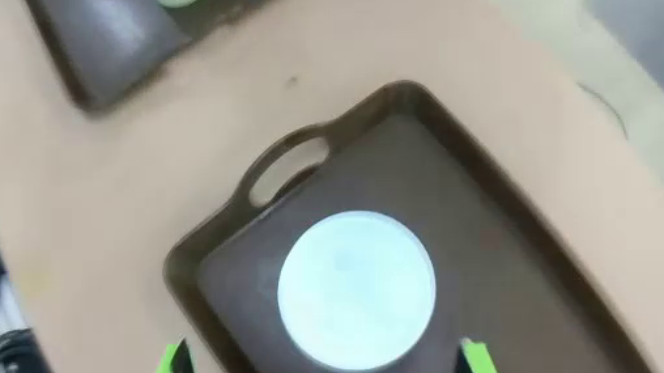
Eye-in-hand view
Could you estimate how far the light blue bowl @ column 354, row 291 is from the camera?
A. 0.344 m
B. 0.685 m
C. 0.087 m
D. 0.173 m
A
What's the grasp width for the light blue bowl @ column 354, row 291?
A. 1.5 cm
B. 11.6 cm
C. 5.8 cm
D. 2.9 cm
B
